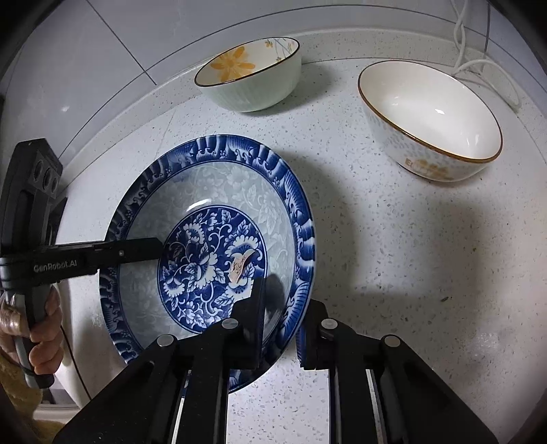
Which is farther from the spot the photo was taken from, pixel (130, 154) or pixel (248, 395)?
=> pixel (130, 154)
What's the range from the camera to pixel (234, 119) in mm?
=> Depth: 221 mm.
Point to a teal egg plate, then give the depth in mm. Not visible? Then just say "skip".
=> skip
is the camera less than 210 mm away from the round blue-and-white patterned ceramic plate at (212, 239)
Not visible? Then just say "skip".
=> Yes.
